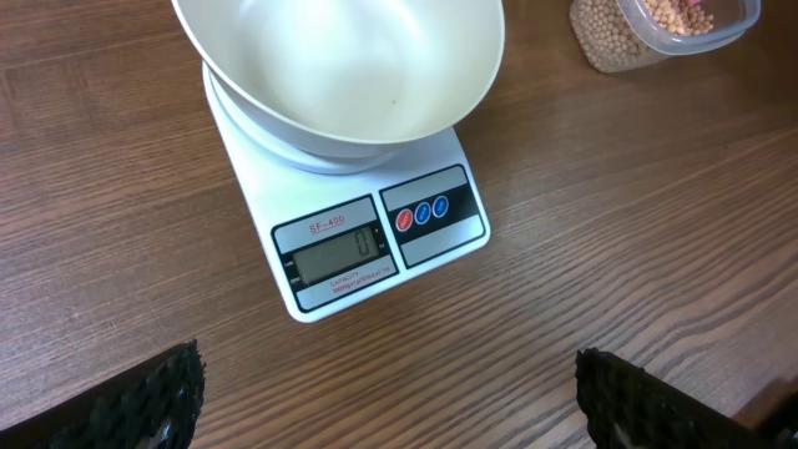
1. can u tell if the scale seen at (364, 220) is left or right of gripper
Left.
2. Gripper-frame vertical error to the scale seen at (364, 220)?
Down: 1.6 inches.
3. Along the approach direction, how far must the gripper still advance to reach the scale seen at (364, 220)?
About 6.5 inches.
